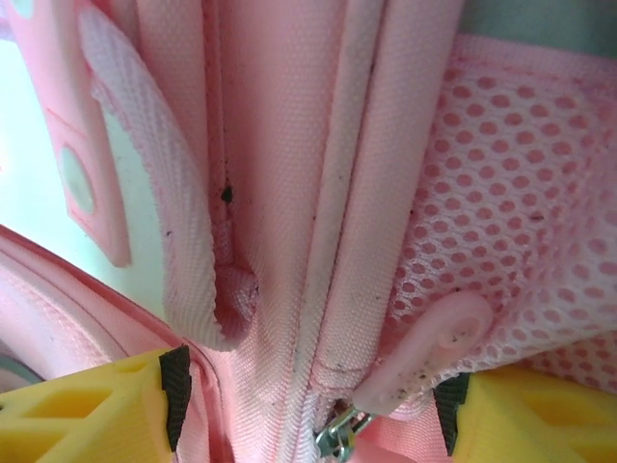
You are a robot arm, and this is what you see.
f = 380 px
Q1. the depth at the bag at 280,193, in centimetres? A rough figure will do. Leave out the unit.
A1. 8

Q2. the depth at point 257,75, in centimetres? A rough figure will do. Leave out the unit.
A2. 8

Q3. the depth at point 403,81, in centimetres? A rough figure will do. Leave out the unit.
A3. 6

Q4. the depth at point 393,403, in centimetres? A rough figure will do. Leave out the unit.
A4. 9

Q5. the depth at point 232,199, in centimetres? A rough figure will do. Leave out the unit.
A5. 9

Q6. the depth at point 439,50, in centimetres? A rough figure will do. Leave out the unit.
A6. 6

